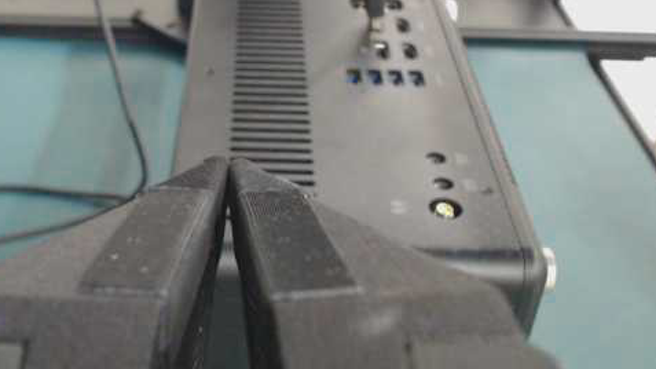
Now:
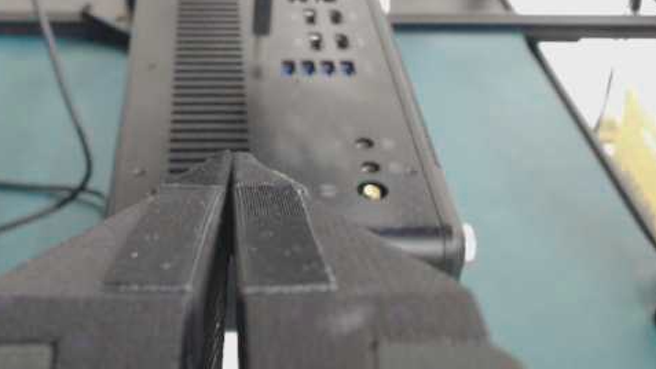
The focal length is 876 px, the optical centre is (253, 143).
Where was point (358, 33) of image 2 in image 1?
[426, 43]
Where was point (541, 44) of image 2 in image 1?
[604, 62]
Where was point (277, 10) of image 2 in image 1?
[341, 17]
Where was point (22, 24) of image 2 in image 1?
[75, 28]
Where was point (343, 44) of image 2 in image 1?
[410, 54]
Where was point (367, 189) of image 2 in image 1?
[440, 207]
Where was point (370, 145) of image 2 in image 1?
[442, 160]
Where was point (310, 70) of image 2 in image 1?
[376, 80]
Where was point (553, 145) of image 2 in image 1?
[618, 166]
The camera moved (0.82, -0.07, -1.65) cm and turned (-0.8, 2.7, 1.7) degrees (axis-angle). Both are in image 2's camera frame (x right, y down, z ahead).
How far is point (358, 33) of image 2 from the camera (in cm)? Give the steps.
In image 1: (426, 43)
Lens distortion: small
With the camera's turn undone = (426, 43) rotated by (0.8, -2.7, -1.7) degrees = (381, 27)
Shift in x = 381 - 358 = 23 px
Pixels from centre = 381 - 253 = 128 px
Depth = (focal length * move right - pixels from centre * move ahead) / shift = (876 * 0.82 - 128 * (-1.65)) / 23 = (718.32 - (-211.2)) / 23 = 929.52 / 23 = 40.4 cm
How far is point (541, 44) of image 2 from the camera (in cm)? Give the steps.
In image 1: (604, 62)
Lens distortion: small
With the camera's turn undone = (604, 62) rotated by (0.8, -2.7, -1.7) degrees = (555, 42)
Shift in x = 555 - 541 = 14 px
Pixels from centre = 555 - 253 = 302 px
Depth = (focal length * move right - pixels from centre * move ahead) / shift = (876 * 0.82 - 302 * (-1.65)) / 14 = (718.32 - (-498.3)) / 14 = 1216.62 / 14 = 86.9 cm
